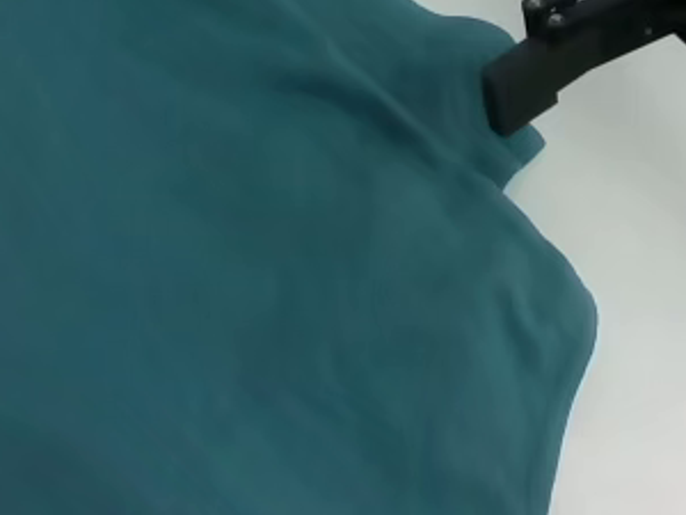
Query: What depth would a depth sensor at the camera report for the point at x=351, y=156? Roughly is fine.
Result: Somewhere near 45 cm.
Query: Quick sanity check: the point at x=202, y=124 more than 61 cm out from the camera? Write 1 for yes and 0 for no.
Result: 0
Query: Of the point at x=147, y=488 and the point at x=195, y=5, is the latter farther from the camera? Write 1 for yes and 0 for no.
Result: 1
Query: Compared to the point at x=501, y=474, how much farther from the lens is the point at x=515, y=236? Roughly is fine.
Result: 7 cm more distance.
Query: Tell me the distance from the camera to the point at x=126, y=56. Roughly is fine.
Result: 42 cm, roughly.
Query: Distance between the point at x=147, y=488 and the point at x=501, y=474 please
Roughly is fine.
Result: 12 cm
